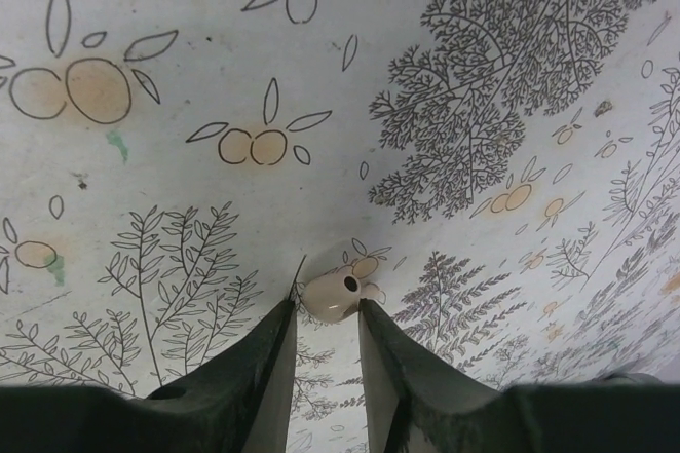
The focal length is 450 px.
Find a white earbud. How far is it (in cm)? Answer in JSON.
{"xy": [332, 293], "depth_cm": 14.7}
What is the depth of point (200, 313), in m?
0.136
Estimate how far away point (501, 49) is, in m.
0.110
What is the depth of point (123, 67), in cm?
8.1
